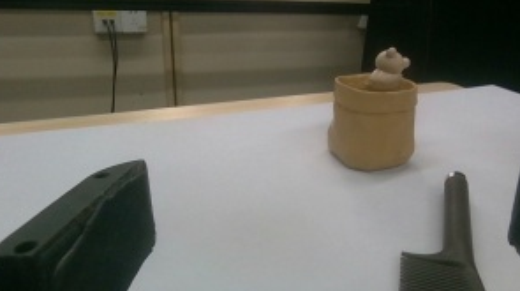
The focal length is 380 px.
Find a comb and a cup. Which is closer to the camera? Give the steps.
Comb: at (445, 290), depth ≈ 21.8 cm
Cup: at (372, 122), depth ≈ 33.6 cm
Depths: 21.8 < 33.6
Closer to the camera: comb
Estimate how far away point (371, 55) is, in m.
1.507
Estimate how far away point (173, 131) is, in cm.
40.8
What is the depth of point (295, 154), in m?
0.381
